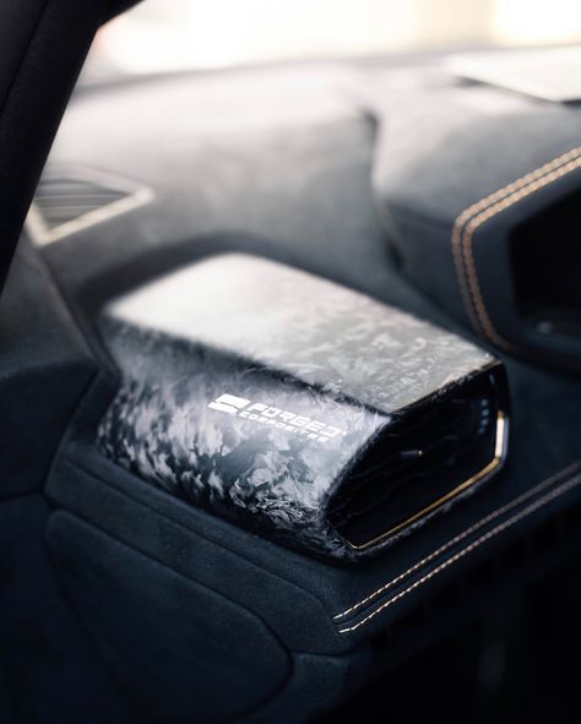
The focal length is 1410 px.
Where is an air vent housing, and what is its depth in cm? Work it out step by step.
Position in the image: (297, 406)
Edges: (106, 343), (503, 457)
Apparent size = sqrt((503 - 106)^2 + (457 - 343)^2) = 413 px
Actual size: about 21.0 cm
Depth = focal length * actual size / apparent size = 1410 * 21.0 / 413 = 71.7 cm
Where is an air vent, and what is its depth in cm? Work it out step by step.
Position in the image: (421, 464)
Edges: (337, 531), (497, 402)
Apparent size = sqrt((497 - 337)^2 + (531 - 402)^2) = 206 px
Actual size: about 10.5 cm
Depth = focal length * actual size / apparent size = 1410 * 10.5 / 206 = 71.9 cm
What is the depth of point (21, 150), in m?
0.636
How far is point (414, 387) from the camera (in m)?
0.693
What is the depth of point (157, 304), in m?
0.792
